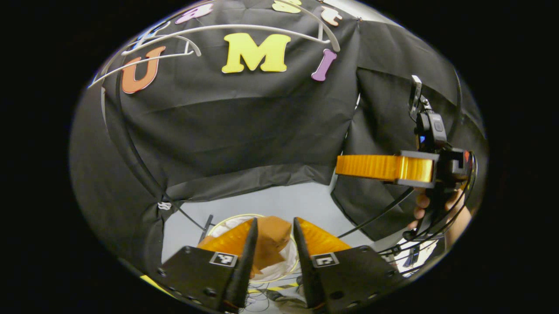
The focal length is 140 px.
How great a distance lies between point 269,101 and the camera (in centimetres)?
63.4

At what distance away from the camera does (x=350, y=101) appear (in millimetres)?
661

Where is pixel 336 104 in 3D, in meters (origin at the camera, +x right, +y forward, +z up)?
(0.333, 0.691, 0.371)

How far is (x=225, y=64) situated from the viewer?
437 mm

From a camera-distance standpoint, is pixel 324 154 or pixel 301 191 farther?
pixel 301 191

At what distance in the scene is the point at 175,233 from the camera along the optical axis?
2.426 ft

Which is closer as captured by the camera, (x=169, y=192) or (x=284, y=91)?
(x=284, y=91)

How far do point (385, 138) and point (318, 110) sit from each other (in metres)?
0.46

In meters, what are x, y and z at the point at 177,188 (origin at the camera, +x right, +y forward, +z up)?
(-0.799, 0.881, -0.247)

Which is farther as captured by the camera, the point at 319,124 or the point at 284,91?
the point at 319,124

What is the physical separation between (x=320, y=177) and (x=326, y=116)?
61.9cm

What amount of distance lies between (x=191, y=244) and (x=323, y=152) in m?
1.27

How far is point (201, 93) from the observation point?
1.640 feet

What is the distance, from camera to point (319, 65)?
0.54 m

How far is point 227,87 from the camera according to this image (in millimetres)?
523

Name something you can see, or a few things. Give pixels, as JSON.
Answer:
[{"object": "laundry hamper", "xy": [228, 223]}]

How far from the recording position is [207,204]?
3.456ft

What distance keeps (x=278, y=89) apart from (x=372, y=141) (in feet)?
2.26
